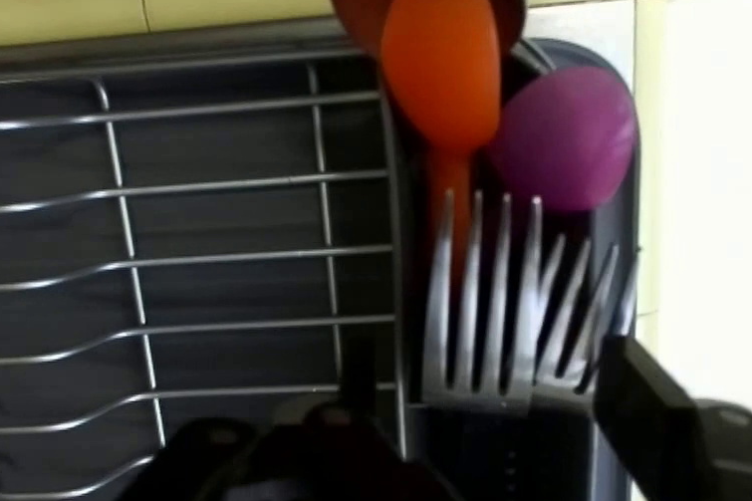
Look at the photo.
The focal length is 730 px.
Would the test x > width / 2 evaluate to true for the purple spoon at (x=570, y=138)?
yes
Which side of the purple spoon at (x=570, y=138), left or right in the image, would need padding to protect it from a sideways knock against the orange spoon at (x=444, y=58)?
left
